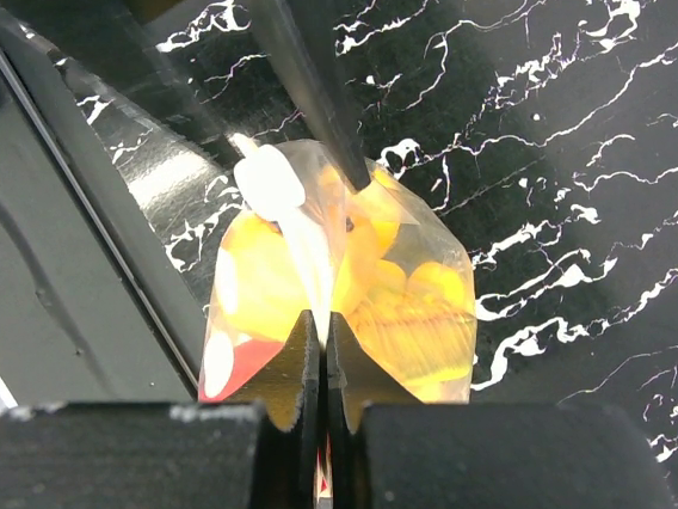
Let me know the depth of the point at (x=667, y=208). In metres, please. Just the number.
0.353

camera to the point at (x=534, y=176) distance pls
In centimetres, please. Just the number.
35.0

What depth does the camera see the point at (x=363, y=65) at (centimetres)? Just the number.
34.4

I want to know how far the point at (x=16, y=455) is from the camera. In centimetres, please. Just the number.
3.1

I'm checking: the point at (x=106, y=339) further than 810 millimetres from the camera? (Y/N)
N

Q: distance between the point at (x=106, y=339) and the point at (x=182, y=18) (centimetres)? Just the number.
24.5

